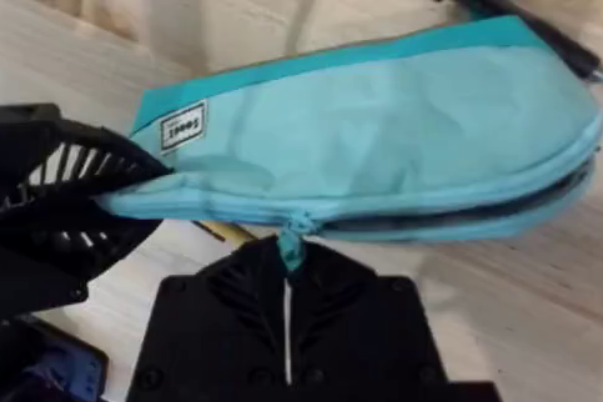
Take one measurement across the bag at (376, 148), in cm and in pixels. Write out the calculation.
Real size ~ 21.3 cm
Opposite edges: (106, 195), (600, 110)
Size in pixels = sqrt((600 - 106)**2 + (195 - 110)**2) = 501 px
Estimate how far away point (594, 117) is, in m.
0.178
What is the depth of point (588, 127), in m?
0.171
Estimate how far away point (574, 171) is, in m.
0.179
